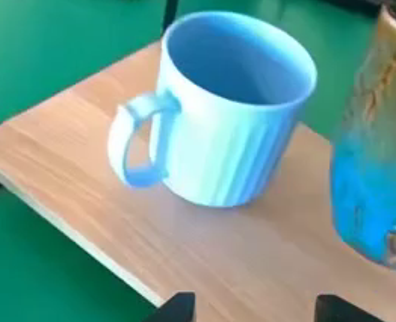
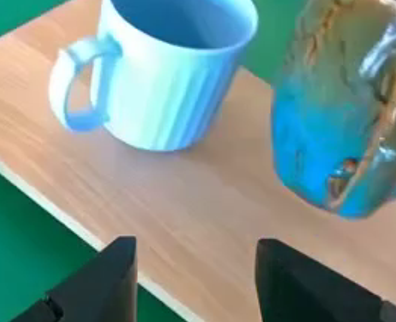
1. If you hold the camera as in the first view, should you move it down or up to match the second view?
Down
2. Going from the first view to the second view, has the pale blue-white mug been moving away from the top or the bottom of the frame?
The bottom
